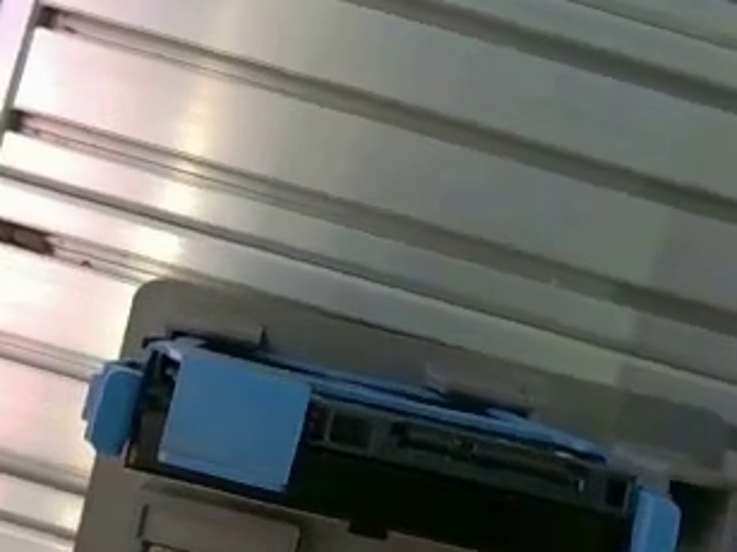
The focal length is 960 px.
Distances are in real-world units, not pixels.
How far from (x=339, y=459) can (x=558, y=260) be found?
0.611 feet

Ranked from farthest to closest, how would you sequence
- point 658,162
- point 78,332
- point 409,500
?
1. point 658,162
2. point 78,332
3. point 409,500

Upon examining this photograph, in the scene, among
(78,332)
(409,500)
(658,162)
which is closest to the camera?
(409,500)

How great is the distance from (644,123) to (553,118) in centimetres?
3.4

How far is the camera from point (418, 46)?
1.160ft

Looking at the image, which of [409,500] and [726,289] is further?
[726,289]

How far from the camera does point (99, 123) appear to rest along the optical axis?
34.1cm

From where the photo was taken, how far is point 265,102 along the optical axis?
34.7 centimetres

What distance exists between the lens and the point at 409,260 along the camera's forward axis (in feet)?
1.154

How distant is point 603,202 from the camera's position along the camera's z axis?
35.9 cm

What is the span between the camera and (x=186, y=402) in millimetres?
185

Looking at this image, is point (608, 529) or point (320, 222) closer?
point (608, 529)

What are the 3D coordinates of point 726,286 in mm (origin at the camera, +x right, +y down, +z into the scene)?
(131, 4, 363)

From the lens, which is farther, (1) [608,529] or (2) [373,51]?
(2) [373,51]

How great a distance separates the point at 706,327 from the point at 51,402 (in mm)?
241

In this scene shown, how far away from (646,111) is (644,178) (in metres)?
0.025

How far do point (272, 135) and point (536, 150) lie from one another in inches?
3.84

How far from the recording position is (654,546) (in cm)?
18.7

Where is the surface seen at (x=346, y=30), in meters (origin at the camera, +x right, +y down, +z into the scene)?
(-0.008, -0.091, 0.351)

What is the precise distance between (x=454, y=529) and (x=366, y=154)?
18.5cm

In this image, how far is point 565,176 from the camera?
0.359 m

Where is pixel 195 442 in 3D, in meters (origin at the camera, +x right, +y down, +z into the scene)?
(-0.034, 0.033, 0.185)

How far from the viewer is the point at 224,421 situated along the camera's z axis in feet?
0.608
